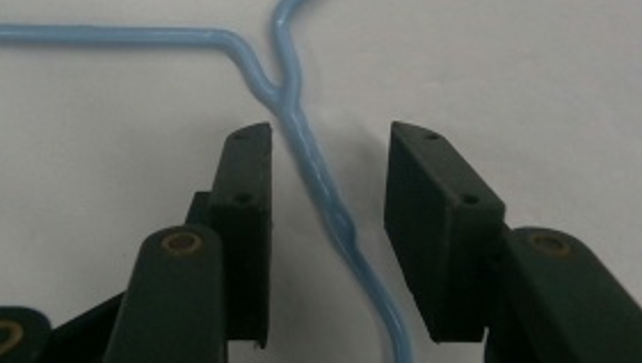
what is distance of the spot at pixel (295, 293) to the camera
Round it. Say it as you would aloud.
Answer:
Twelve centimetres
The spot at pixel (309, 307) to the spot at pixel (515, 51), how far? Round it. Say it as you would aloud.
Answer:
Eight centimetres
Checking: how far is the spot at pixel (515, 51) from my camera right now? Round it. Say it as you would aloud.
Answer:
Twelve centimetres
Estimate how far from the lens the spot at pixel (243, 222) is. Round it. Say it as you would aloud.
Answer:
Seven centimetres
Say the depth of the spot at pixel (309, 307). Round it. Say it as you would aloud.
Answer:
Twelve centimetres
Out of the spot at pixel (17, 222) and the spot at pixel (259, 265), which one is the farther away?
Answer:
The spot at pixel (17, 222)
